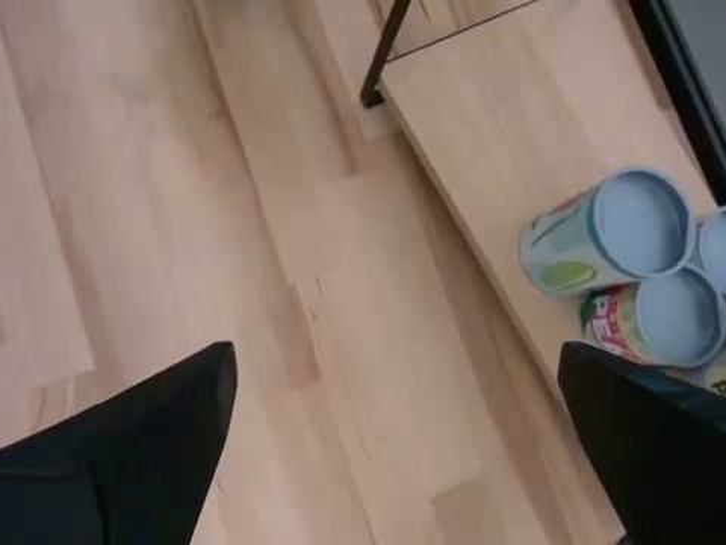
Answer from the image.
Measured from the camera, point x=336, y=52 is 39.9 cm away.
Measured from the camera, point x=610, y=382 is 8.9 cm away.
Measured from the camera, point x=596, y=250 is 27.4 cm away.
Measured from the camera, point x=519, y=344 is 38.5 cm away.
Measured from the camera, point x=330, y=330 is 35.8 cm away.
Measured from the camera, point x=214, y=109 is 37.1 cm away.
